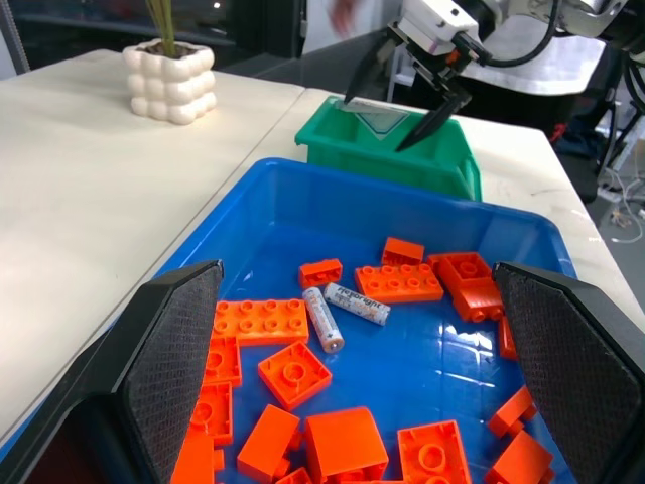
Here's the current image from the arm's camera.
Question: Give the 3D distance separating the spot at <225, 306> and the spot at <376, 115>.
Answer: 264mm

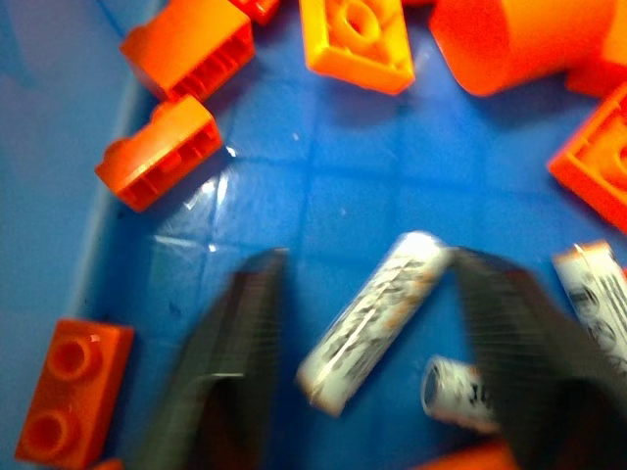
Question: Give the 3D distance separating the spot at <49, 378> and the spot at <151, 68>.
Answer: 83mm

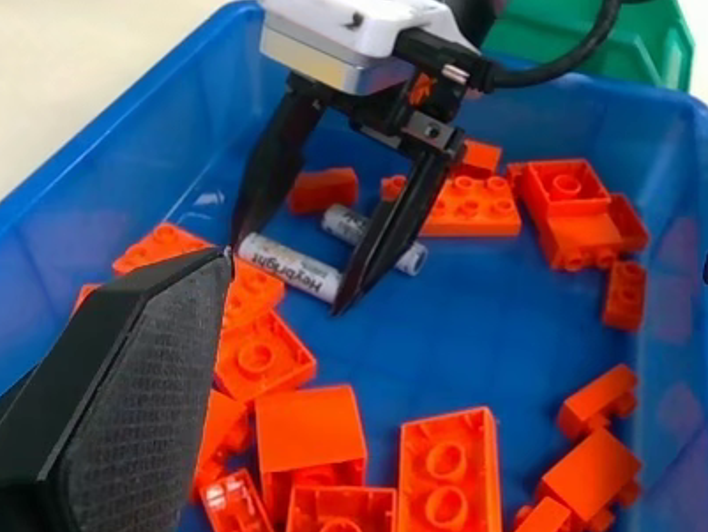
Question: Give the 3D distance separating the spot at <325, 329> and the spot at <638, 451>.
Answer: 119mm

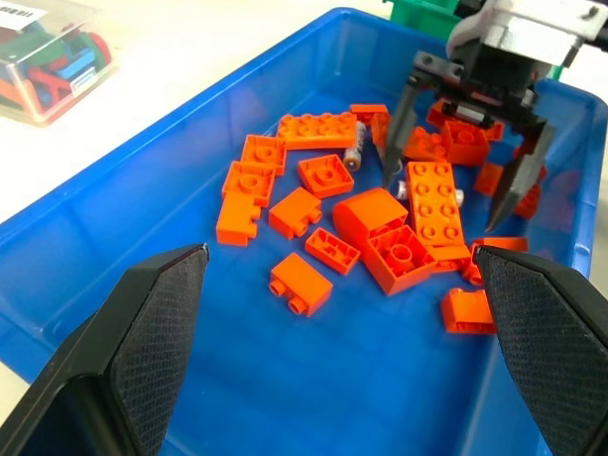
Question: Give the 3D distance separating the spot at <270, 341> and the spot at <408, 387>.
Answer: 72mm

